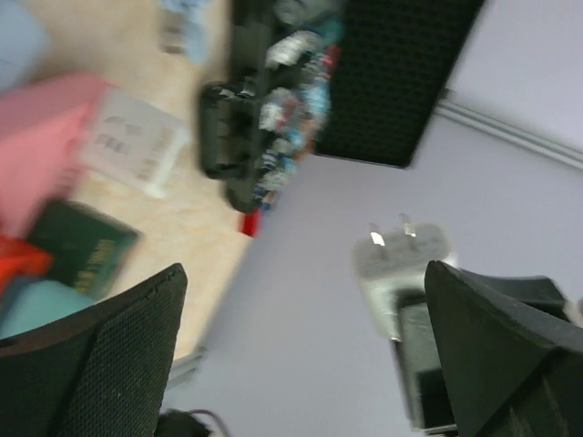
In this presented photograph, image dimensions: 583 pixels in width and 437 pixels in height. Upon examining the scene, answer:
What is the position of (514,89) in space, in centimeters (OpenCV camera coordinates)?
(46.0, -26.6, 78.8)

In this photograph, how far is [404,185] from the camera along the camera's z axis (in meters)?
0.871

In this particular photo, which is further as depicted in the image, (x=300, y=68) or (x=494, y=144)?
(x=494, y=144)

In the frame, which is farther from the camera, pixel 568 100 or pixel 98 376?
pixel 568 100

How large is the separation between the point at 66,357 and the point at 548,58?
89.7 centimetres

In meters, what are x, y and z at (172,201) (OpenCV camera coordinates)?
(-0.148, -0.021, 0.498)

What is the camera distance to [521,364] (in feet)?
0.268

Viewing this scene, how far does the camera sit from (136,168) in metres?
0.265

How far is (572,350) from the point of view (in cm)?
6.7

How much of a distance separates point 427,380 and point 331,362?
700 mm

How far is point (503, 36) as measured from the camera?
72.3cm

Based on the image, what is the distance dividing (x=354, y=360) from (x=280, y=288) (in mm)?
225

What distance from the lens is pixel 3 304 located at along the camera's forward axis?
7.88 inches

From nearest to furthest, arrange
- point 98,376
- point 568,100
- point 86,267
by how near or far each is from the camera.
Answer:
point 98,376
point 86,267
point 568,100

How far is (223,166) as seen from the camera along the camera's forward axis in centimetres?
52.4

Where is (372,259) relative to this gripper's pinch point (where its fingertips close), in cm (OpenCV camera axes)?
(2.8, -0.2, 1.6)

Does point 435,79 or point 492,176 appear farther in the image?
point 492,176

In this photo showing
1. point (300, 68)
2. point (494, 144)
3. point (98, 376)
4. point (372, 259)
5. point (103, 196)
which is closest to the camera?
point (98, 376)

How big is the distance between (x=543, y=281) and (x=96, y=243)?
0.933 ft

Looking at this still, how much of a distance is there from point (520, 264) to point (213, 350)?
0.696m

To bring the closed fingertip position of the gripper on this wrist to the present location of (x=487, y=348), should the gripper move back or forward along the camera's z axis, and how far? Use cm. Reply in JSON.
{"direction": "back", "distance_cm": 5.2}

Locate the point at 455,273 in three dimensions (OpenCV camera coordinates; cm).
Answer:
(5.3, 1.8, 12.5)

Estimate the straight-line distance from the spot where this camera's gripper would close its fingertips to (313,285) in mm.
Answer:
738

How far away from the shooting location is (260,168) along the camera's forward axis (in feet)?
1.905

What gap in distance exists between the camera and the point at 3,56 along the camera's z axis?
21.1cm

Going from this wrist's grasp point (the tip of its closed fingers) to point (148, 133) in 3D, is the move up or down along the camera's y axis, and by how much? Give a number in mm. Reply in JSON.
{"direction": "up", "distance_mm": 77}

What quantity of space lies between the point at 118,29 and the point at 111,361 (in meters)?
0.301
